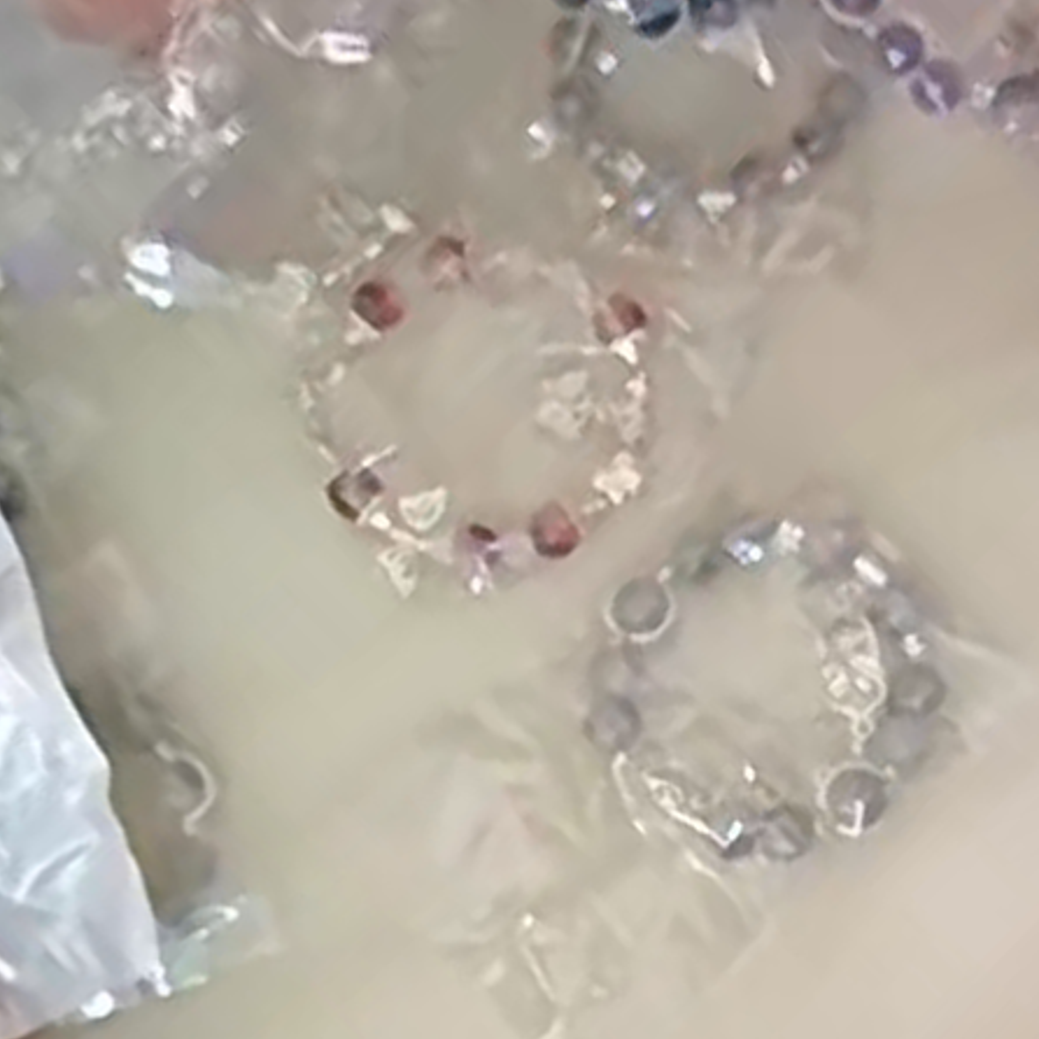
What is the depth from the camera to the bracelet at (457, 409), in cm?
32.0
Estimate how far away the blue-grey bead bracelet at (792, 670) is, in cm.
31.1
